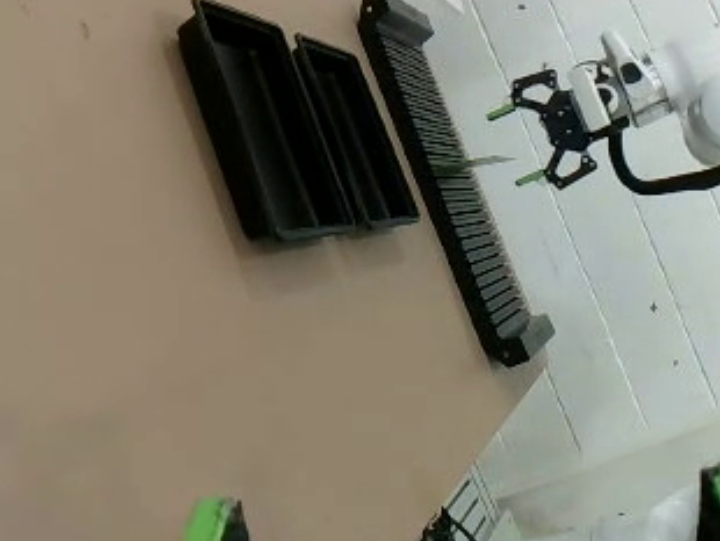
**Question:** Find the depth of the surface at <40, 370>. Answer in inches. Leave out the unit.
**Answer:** 14.8

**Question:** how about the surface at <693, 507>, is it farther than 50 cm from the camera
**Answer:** Yes

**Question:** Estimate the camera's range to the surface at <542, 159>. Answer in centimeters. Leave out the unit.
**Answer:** 212.0

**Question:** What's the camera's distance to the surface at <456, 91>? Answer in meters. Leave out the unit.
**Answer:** 2.201

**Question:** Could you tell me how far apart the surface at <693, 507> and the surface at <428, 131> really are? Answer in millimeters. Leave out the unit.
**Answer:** 588

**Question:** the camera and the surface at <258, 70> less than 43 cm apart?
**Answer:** No

